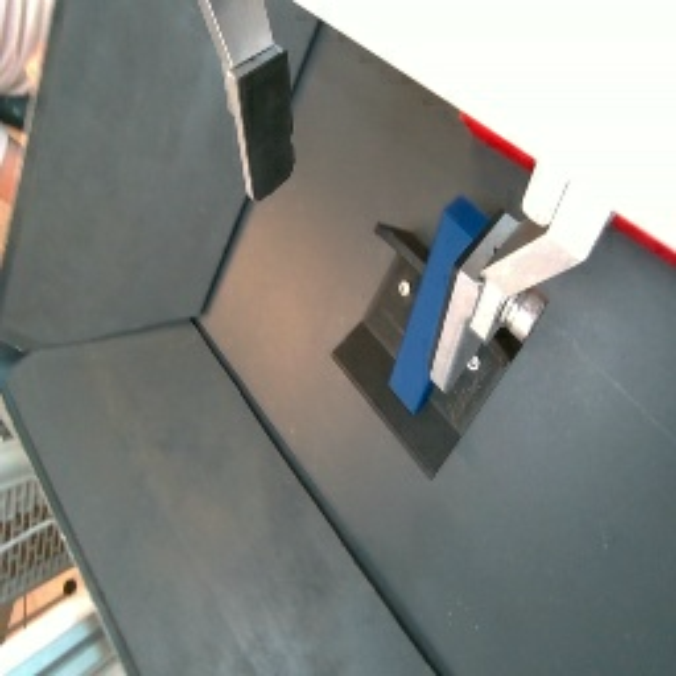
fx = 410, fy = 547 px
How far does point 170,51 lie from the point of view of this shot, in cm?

39.1 centimetres

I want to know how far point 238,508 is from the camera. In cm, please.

43.1 centimetres

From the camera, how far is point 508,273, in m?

0.100 metres

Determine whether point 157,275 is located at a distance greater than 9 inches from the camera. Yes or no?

yes

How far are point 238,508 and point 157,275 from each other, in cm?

22.2 centimetres

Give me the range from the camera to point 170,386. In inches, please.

19.0 inches

